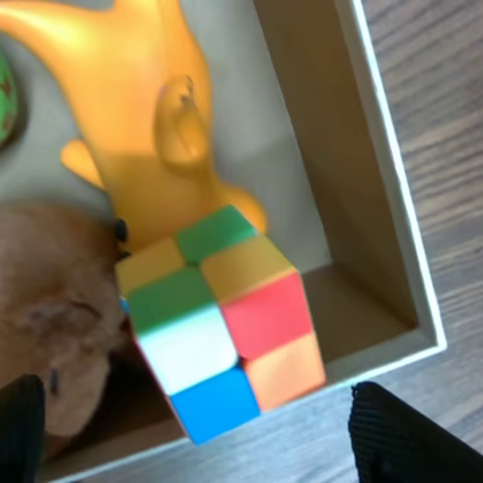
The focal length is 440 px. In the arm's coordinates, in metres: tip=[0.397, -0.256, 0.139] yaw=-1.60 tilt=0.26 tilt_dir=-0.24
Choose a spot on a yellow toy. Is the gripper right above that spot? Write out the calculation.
Yellow toy: at (120, 52)
Going straight down, the gripper lands at: (191, 340)
Gap right in the picture ≈ -0.025 m
Gap up in the picture ≈ 0.087 m
Picture right, in the arm's axes = (cos(yaw), sin(yaw)) = (cos(-1.60), sin(-1.60)) = (-0.029, -1.000)
Picture up, in the arm's axes = (-sin(yaw), cos(yaw)) = (1.000, -0.029)
Move = gap right × picture right + gap up × picture up = -0.025 × (-0.029, -1.000) + 0.087 × (1.000, -0.029) = (0.088, 0.022) m
Goal = tip + move = (0.397, -0.256) + (0.088, 0.022) = (0.485, -0.234) m
Distance to move = √(0.088² + 0.022²) = 0.091 m
Lined up (within 0.02 m)? 0.091 ≥ 0.02, so no
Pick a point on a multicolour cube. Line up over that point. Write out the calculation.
Multicolour cube: at (208, 283)
Going straight down, the gripper lands at: (191, 340)
Gap right in the picture ≈ 0.006 m
Gap up in the picture ≈ 0.014 m
Picture right, in the arm's axes = (cos(yaw), sin(yaw)) = (cos(-1.60), sin(-1.60)) = (-0.029, -1.000)
Picture up, in the arm's axes = (-sin(yaw), cos(yaw)) = (1.000, -0.029)
Move = gap right × picture right + gap up × picture up = 0.006 × (-0.029, -1.000) + 0.014 × (1.000, -0.029) = (0.014, -0.006) m
Goal = tip + move = (0.397, -0.256) + (0.014, -0.006) = (0.411, -0.262) m
Distance to move = √(0.014² + (-0.006)²) = 0.015 m
Lined up before the move (within 0.02 m)? 0.015 < 0.02, so yes
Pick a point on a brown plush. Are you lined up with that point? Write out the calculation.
Brown plush: at (12, 306)
Going straight down, the gripper lands at: (191, 340)
Gap right in the picture ≈ -0.057 m
Gap up in the picture ≈ 0.003 m
Picture right, in the arm's axes = (cos(yaw), sin(yaw)) = (cos(-1.60), sin(-1.60)) = (-0.029, -1.000)
Picture up, in the arm's axes = (-sin(yaw), cos(yaw)) = (1.000, -0.029)
Move = gap right × picture right + gap up × picture up = -0.057 × (-0.029, -1.000) + 0.003 × (1.000, -0.029) = (0.005, 0.057) m
Goal = tip + move = (0.397, -0.256) + (0.005, 0.057) = (0.402, -0.199) m
Distance to move = √(0.005² + 0.057²) = 0.057 m
Lined up (within 0.02 m)? 0.057 ≥ 0.02, so no
